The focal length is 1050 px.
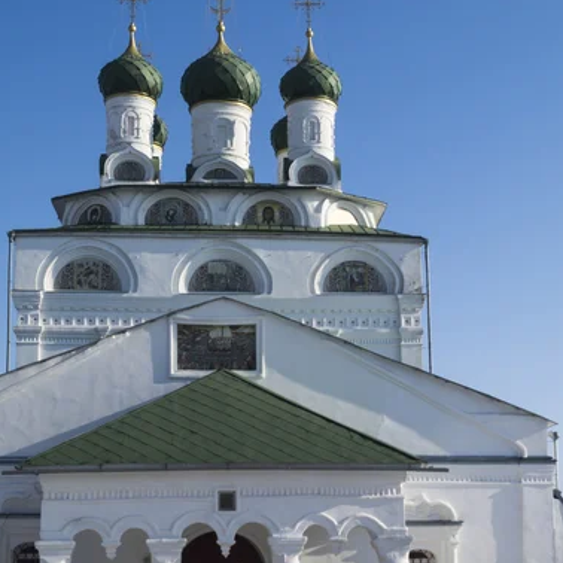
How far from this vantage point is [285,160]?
2159 centimetres

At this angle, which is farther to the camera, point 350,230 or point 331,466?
point 350,230

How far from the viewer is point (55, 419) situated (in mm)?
13861

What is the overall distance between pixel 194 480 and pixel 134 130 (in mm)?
11050

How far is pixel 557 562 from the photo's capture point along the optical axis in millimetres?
14173

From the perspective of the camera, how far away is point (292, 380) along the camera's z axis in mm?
14296

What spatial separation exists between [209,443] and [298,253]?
6.51 metres

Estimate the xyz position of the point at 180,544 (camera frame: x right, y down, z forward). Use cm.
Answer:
(-115, 300, 1185)

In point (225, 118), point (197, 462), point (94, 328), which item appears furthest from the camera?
point (225, 118)

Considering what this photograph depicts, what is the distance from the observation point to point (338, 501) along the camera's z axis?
12238 mm

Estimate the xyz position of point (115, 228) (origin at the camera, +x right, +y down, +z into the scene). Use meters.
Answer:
(-2.86, -0.91, 18.07)

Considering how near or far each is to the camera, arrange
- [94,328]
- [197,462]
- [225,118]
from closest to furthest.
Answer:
[197,462], [94,328], [225,118]

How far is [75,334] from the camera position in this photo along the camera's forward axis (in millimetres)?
17550

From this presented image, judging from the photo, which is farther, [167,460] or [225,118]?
[225,118]

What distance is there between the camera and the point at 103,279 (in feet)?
59.3

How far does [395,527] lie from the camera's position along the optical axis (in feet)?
40.1

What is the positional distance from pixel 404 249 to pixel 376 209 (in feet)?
7.86

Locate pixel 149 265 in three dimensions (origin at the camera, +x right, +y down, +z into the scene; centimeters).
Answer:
(-225, -27, 1795)

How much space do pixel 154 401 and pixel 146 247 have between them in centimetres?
529

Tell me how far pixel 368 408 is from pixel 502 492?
2138mm

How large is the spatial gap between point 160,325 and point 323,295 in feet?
14.9

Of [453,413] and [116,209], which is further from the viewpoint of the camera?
[116,209]

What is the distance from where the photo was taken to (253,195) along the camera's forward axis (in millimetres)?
19545
